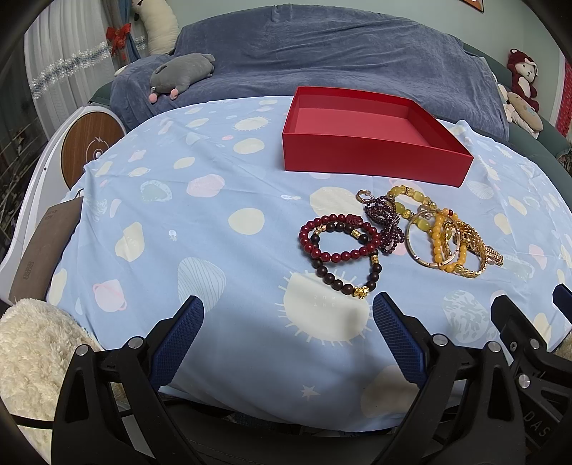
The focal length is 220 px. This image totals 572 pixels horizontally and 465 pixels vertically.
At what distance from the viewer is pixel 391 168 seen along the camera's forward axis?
0.227 m

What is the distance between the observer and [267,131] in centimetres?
33.2

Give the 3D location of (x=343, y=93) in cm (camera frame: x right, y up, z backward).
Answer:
(11.2, 27.4, -36.2)

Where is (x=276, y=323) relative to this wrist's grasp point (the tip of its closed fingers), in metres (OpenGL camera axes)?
(-0.006, -0.026, -0.008)

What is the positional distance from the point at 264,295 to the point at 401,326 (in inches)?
3.88

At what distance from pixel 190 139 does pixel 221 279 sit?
0.932ft

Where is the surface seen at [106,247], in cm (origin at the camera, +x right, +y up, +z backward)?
(-20.0, -1.7, -18.4)

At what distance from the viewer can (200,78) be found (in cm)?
94.1

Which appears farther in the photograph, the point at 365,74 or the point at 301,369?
the point at 365,74

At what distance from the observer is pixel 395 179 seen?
0.235 metres

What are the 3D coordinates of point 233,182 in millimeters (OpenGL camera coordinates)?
(-60, 57, -242)

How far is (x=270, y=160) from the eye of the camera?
0.270 metres

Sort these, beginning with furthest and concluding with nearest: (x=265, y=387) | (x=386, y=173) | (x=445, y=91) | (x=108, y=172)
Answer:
(x=445, y=91)
(x=108, y=172)
(x=386, y=173)
(x=265, y=387)

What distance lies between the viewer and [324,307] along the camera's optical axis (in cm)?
14.5

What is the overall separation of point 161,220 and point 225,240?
0.084 metres

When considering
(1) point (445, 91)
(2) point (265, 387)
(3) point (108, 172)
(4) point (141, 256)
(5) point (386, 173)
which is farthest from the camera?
(1) point (445, 91)

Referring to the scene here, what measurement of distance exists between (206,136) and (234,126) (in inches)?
2.14

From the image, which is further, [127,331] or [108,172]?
[108,172]

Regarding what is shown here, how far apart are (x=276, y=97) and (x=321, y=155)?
1.201 feet

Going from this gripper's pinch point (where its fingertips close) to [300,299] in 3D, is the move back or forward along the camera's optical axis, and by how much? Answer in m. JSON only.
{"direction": "forward", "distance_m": 0.019}

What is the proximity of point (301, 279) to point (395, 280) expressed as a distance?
74mm

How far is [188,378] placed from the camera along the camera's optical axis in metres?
0.113

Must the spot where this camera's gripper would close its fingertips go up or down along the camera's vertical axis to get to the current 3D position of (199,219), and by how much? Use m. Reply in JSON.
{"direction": "up", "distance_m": 0.047}

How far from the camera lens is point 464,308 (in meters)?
0.128

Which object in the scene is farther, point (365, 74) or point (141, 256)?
point (365, 74)

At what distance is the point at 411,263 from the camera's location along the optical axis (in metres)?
0.164

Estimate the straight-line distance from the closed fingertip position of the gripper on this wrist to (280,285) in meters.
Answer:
0.027
